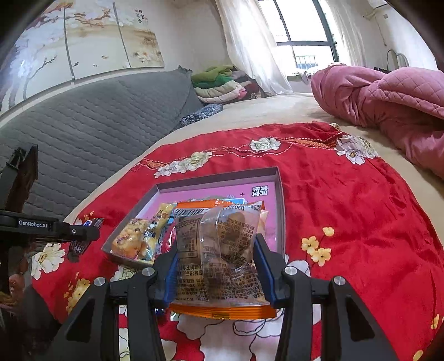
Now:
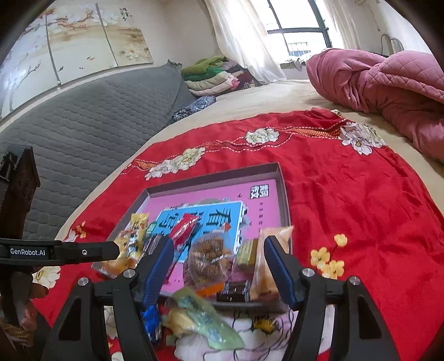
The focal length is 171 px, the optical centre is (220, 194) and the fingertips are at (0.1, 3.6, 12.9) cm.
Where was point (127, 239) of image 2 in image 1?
[138, 226]
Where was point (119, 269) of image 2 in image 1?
[128, 251]
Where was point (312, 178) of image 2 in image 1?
[306, 181]
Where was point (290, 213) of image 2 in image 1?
[286, 209]
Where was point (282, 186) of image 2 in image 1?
[279, 187]
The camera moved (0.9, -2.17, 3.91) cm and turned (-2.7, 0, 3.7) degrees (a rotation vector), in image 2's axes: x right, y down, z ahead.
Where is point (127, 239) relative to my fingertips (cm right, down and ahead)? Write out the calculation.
In image 1: (138, 226)
Lens distortion: too large to triangulate
Estimated depth ≈ 24.6 cm
Right of the camera ≈ -15.4 cm
Down from the camera ≈ 7.5 cm
Offset = (right, down, depth) - fingertips = (-15.4, 7.5, 24.6) - (0.1, 3.6, 12.9) = (-15.5, 3.9, 11.7) cm
Between the fingers? no
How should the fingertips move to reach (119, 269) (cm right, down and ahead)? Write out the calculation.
In image 1: (128, 251)
Lens distortion: too large to triangulate
Estimated depth ≈ 20.9 cm
Right of the camera ≈ -15.4 cm
Down from the camera ≈ 11.4 cm
Offset = (right, down, depth) - fingertips = (-15.4, 11.4, 20.9) - (0.1, 3.6, 12.9) = (-15.5, 7.8, 8.0) cm
Between the fingers? no
